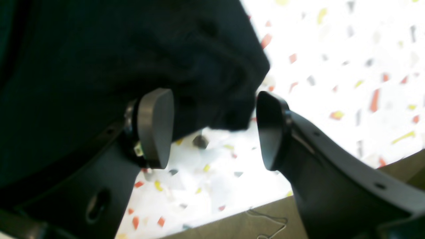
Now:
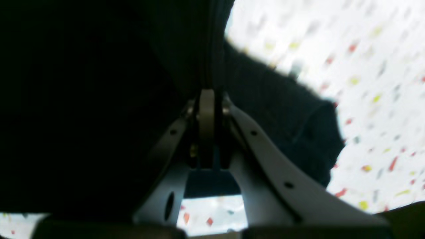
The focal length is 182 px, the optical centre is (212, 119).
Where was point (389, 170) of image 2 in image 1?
[372, 109]
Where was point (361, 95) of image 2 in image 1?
[296, 17]
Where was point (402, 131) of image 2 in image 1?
[375, 53]
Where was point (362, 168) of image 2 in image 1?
[331, 116]
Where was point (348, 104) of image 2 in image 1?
[282, 35]
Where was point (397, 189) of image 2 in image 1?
[394, 132]
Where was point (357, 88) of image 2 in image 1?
[287, 10]
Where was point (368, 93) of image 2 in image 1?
[305, 12]
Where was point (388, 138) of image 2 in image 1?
[357, 67]
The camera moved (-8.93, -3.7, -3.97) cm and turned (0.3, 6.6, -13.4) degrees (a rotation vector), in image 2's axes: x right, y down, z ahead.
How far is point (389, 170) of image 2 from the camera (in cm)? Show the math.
Match in image 1: (372, 109)
Lens distortion: small
Without the rotation = (372, 109) rotated by (-0.3, -6.6, 13.4) degrees = (336, 143)
Disparity in x = 336 - 389 = -53 px
Pixels from centre = 336 - 212 = 124 px
Depth = (focal length * move right - pixels from centre * move ahead) / disparity = (182 * (-8.93) - 124 * (-3.97)) / (-53) = (-1625.26 - (-492.28)) / (-53) = -1132.98 / (-53) = 21.4 cm
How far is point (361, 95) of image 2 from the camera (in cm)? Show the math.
Match in image 1: (296, 17)
Lens distortion: small
Without the rotation = (296, 17) rotated by (-0.3, -6.6, 13.4) degrees = (291, 42)
Disparity in x = 291 - 361 = -70 px
Pixels from centre = 291 - 212 = 79 px
Depth = (focal length * move right - pixels from centre * move ahead) / disparity = (182 * (-8.93) - 79 * (-3.97)) / (-70) = (-1625.26 - (-313.63)) / (-70) = -1311.63 / (-70) = 18.7 cm
